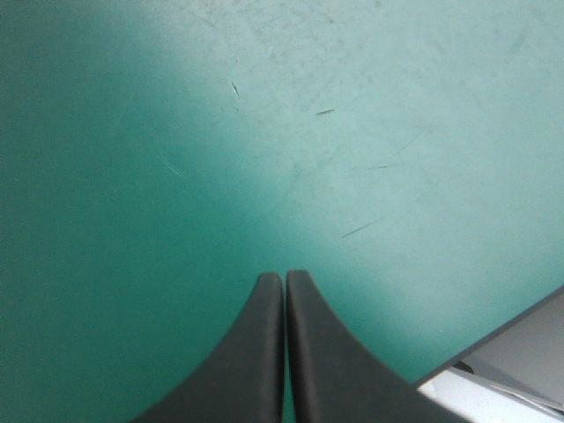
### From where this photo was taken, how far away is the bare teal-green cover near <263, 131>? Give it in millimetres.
222 millimetres

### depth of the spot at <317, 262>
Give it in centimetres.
20.5 centimetres

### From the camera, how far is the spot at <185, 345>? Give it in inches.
8.2 inches

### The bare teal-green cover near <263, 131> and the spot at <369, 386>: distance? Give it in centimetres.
16.9 centimetres

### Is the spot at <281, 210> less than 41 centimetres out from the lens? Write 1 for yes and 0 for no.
1

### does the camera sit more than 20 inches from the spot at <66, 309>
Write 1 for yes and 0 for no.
0

